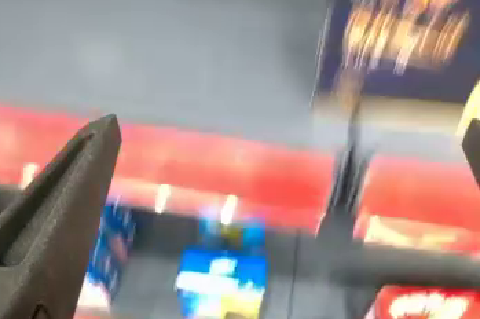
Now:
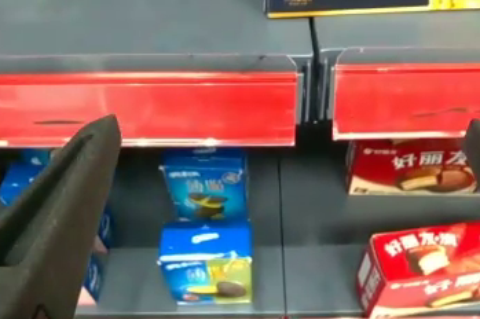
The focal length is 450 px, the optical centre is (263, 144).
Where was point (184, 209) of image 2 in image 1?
[207, 231]
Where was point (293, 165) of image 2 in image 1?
hidden
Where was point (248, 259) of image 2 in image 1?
[261, 289]
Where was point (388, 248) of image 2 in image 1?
[393, 307]
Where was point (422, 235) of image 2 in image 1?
[430, 299]
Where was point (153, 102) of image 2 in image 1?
[201, 170]
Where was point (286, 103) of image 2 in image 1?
[319, 191]
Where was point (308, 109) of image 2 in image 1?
[338, 197]
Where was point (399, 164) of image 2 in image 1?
hidden
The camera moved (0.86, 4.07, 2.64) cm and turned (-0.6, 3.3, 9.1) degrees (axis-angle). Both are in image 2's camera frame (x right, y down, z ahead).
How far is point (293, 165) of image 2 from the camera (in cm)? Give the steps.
Same point in image 1: hidden, so can't triangulate
Depth ≈ 68.7 cm
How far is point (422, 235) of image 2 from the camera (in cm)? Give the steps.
Same point in image 1: (430, 299)
Lens distortion: small
With the camera's turn undone = (430, 299) rotated by (0.6, -3.3, -9.1) degrees = (422, 265)
Shift in y = 265 - 235 = 30 px
Pixels from centre = 265 - 144 = 121 px
Depth = (focal length · move down - pixels from centre · move ahead) / shift = (450 · 4.07 - 121 · 2.64) / 30 = (1831.5 - 319.44) / 30 = 1512.06 / 30 = 50.4 cm
